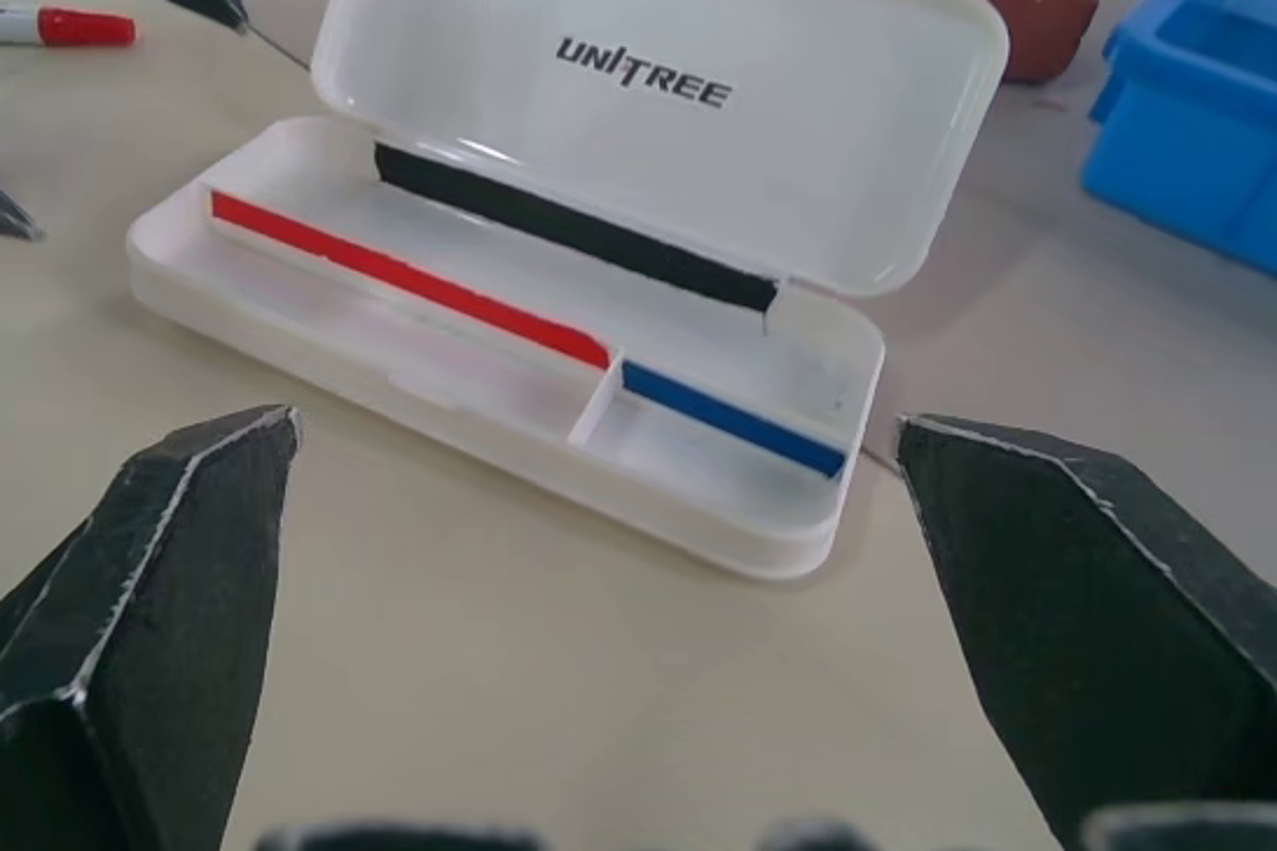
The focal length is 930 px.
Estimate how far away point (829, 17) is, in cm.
25.6
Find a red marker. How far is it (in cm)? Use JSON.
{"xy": [57, 31], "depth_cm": 34.6}
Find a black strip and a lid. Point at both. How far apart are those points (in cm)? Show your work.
Black strip: pixel (426, 178), depth: about 29.1 cm
Lid: pixel (758, 101), depth: about 26.3 cm
Difference in the image plane: about 9.9 cm
Depth difference = 29.1 - 26.3 = 2.8 cm
Distance = sqrt(difference in the image plane^2 + depth difference^2) = sqrt(9.9^2 + 2.8^2) = 10.3 cm
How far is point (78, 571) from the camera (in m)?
0.06
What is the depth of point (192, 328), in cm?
24.3
